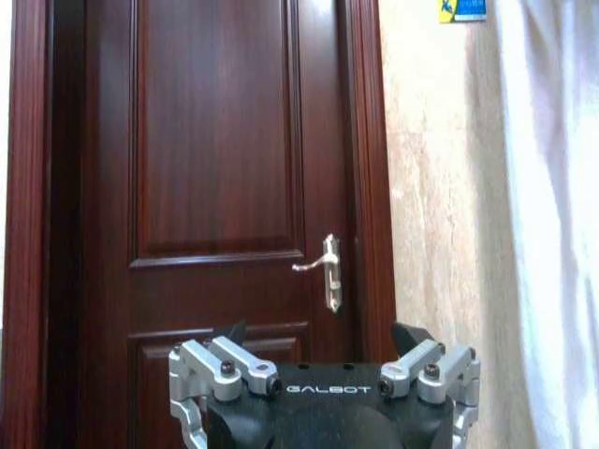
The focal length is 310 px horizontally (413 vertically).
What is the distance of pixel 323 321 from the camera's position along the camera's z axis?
772 mm

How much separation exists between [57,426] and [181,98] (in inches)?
25.25

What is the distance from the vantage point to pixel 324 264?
779 millimetres

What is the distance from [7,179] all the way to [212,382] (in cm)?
82.0

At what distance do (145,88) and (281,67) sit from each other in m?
0.362

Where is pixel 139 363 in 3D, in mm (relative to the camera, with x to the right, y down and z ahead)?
(-407, 257, 743)

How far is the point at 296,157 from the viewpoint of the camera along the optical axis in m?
0.805

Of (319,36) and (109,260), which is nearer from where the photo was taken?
(109,260)

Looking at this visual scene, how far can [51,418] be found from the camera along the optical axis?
0.652 m

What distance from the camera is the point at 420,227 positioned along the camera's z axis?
704 millimetres

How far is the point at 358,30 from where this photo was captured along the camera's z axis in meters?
0.730

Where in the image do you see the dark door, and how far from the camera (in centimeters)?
(224,187), 79.1 centimeters

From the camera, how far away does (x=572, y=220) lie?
719 mm

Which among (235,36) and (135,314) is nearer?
(135,314)

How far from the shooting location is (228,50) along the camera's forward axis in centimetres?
82.2

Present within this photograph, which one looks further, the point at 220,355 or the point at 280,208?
the point at 280,208

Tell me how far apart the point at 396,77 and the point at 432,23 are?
142 mm

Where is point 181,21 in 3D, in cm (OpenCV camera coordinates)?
(-33.6, -41.4, 82.2)
